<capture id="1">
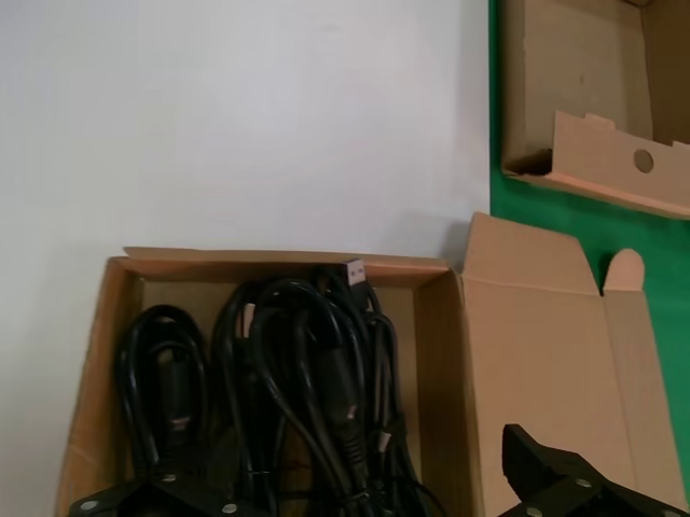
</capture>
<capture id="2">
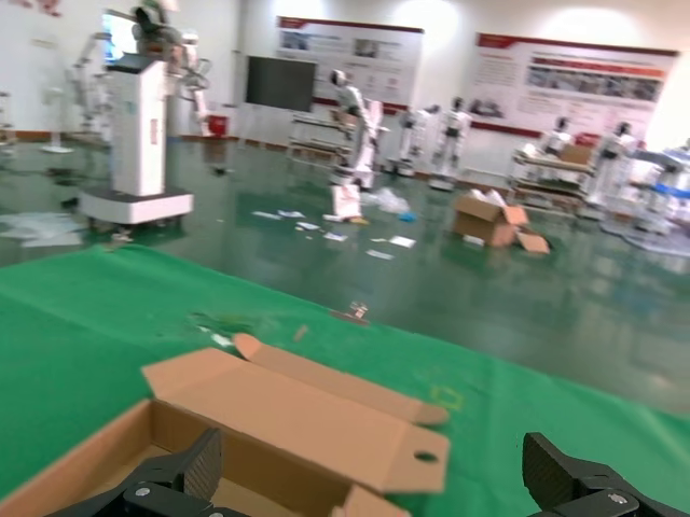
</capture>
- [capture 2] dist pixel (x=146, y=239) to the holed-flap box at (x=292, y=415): 111.9 in.
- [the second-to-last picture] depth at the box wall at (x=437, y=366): 10.4 in.
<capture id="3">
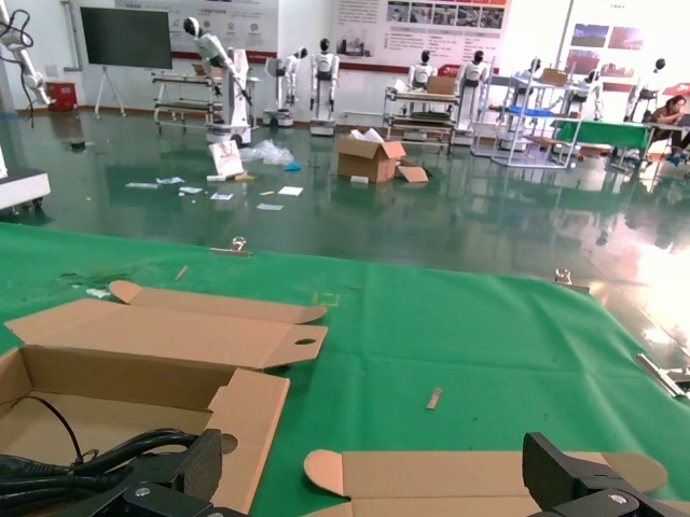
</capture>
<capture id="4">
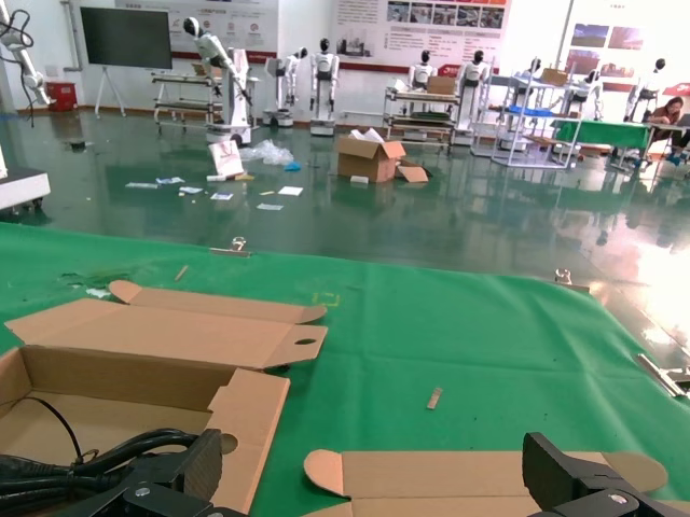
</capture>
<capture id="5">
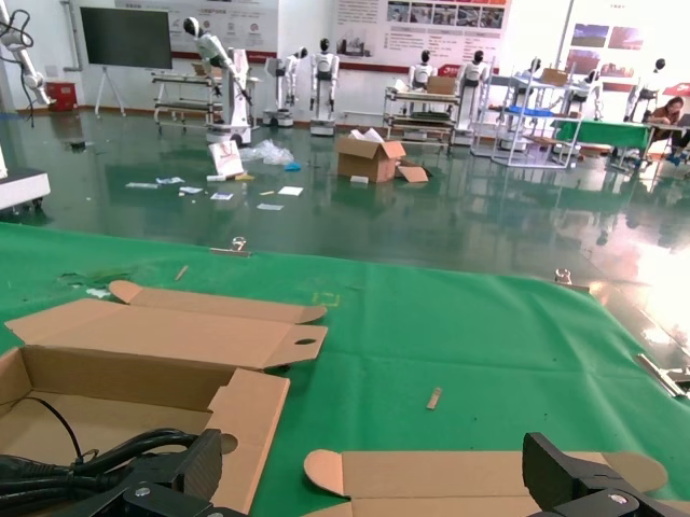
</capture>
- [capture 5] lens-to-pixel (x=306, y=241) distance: 109.6 in.
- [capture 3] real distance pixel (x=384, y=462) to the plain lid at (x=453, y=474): 2.3 in.
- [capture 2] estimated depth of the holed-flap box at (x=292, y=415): 17.4 in.
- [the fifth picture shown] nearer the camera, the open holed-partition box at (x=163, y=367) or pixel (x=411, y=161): The open holed-partition box at (x=163, y=367).
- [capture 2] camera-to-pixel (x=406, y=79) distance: 242.2 in.
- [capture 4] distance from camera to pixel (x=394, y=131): 222.2 in.
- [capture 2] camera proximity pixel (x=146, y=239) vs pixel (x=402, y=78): Pixel (x=146, y=239).
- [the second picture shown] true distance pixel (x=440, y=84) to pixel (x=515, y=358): 189.9 in.
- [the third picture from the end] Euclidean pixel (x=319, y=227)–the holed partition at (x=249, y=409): 106.8 in.
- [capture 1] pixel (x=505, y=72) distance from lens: 13.7 in.
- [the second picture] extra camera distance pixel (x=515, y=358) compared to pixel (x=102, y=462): 76.0 in.
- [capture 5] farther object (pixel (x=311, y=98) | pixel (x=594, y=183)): Pixel (x=311, y=98).
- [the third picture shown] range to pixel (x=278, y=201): 136.0 in.
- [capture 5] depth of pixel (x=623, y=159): 212.2 in.
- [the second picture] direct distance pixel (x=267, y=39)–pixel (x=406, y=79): 89.3 in.
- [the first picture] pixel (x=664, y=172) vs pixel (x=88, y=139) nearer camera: Pixel (x=88, y=139).
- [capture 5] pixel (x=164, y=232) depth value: 108.5 in.
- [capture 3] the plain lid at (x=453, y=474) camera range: 14.1 in.
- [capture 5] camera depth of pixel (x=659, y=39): 195.9 in.
